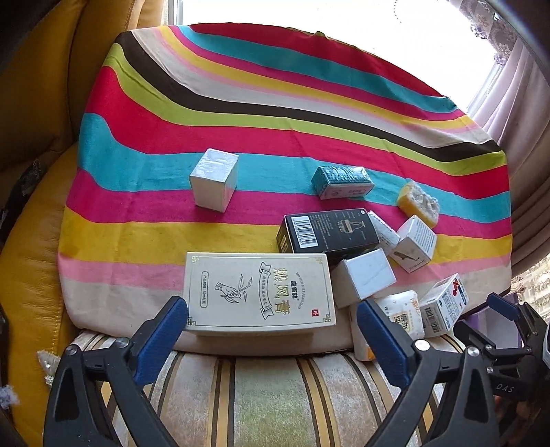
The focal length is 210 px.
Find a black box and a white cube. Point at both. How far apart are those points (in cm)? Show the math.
Black box: at (340, 233), depth ≈ 16.8 cm
White cube: at (212, 179), depth ≈ 16.9 cm
Offset in the image plane ≈ 11.6 cm
Depth offset = 16.9 - 16.8 = 0.1 cm
Straight-line distance = sqrt(offset in the image plane^2 + depth offset^2) = sqrt(11.6^2 + 0.1^2) = 11.6 cm
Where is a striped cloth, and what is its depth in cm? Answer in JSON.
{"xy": [293, 101], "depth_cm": 35.2}
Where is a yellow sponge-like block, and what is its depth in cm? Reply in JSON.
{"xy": [413, 200], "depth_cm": 22.5}
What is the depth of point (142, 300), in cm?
15.3
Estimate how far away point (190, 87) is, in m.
0.281
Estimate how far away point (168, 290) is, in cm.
16.1
